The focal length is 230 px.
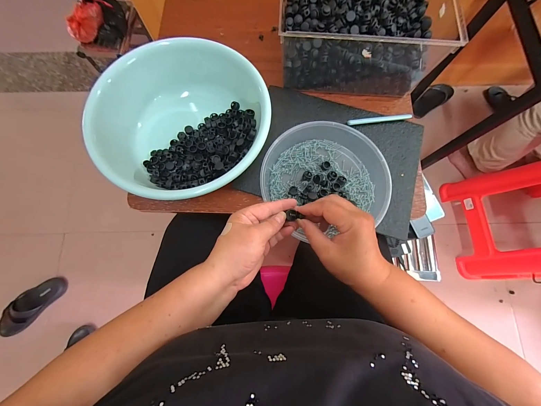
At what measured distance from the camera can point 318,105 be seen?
0.510m

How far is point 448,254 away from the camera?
959 mm

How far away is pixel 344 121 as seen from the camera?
493 millimetres

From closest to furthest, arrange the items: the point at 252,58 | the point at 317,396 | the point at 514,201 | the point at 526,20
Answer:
1. the point at 317,396
2. the point at 252,58
3. the point at 526,20
4. the point at 514,201

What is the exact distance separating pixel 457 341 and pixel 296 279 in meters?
0.267

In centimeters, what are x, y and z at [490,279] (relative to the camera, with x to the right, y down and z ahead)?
(89.3, 31.1, 93.0)

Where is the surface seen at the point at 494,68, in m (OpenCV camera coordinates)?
(1.269, -0.761, 1.301)

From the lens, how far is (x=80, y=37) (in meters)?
1.151

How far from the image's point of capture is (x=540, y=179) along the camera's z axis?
0.710m

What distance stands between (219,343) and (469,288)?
1164 millimetres

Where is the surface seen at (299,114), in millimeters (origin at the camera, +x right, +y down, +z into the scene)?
(62, -192, 501)

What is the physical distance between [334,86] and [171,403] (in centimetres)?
56.6

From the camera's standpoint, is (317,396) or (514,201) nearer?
(317,396)

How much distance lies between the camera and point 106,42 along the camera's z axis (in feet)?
3.744

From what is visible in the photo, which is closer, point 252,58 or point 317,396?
point 317,396

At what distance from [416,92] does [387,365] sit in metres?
1.350

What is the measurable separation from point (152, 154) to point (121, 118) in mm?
81

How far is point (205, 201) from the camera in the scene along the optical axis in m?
0.446

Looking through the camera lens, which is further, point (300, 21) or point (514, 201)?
point (514, 201)

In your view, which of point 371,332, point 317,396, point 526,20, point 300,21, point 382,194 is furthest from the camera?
point 526,20

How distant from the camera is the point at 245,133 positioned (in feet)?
1.422

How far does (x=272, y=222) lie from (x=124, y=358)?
0.206m

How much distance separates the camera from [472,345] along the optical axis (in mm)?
242
